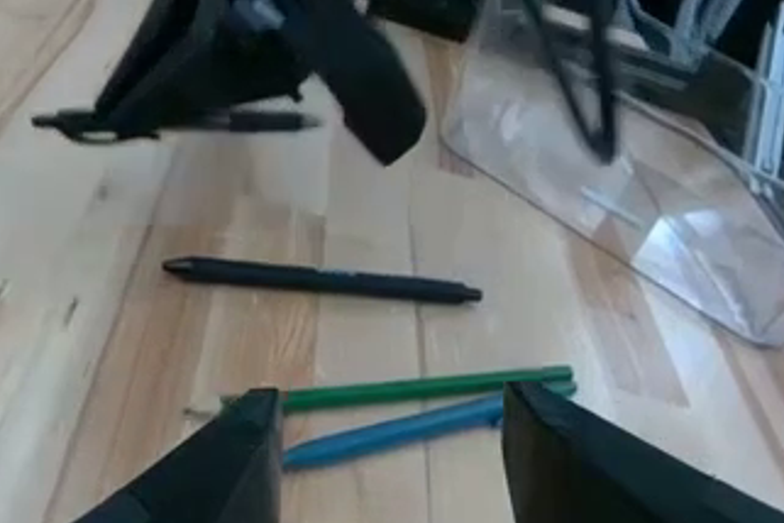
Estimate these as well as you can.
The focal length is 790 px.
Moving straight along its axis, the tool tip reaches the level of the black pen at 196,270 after 0.211m.
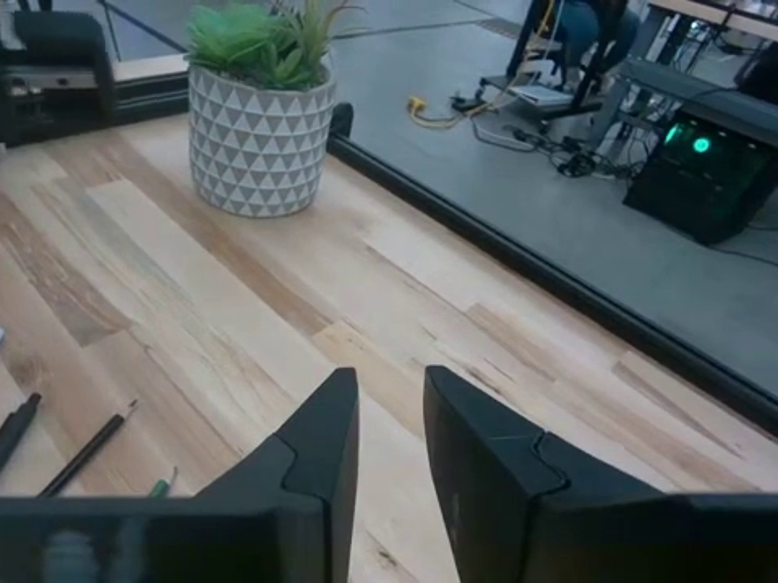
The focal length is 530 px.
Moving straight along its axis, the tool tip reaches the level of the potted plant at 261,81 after 0.381m.
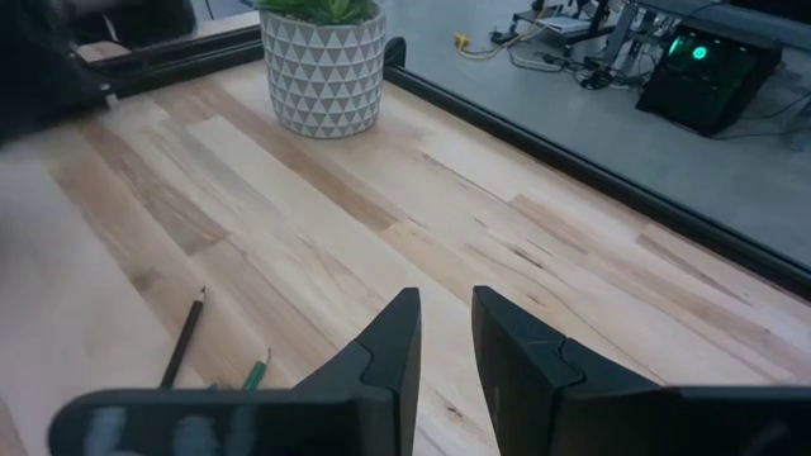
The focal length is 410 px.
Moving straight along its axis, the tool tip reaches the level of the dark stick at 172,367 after 0.124m.
